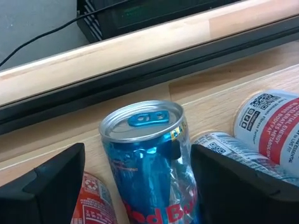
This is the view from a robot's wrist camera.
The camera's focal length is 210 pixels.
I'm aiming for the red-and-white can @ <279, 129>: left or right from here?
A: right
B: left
A
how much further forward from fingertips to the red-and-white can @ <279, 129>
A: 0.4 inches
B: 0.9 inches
B
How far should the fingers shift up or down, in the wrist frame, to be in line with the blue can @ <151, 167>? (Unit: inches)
down: 0.2 inches
